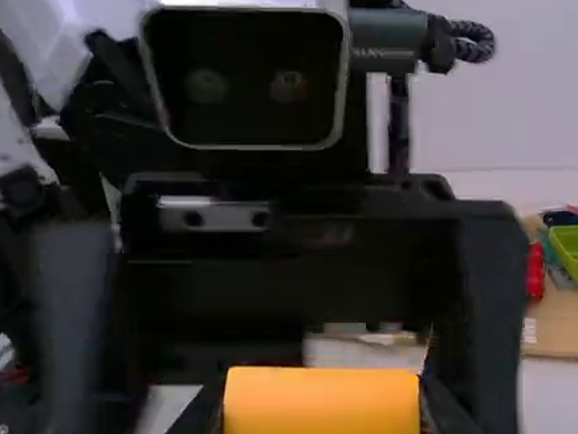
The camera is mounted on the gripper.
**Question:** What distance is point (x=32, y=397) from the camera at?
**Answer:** 43.6cm

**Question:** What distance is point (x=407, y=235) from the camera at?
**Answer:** 14.4cm

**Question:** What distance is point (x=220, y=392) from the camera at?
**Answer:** 8.6cm

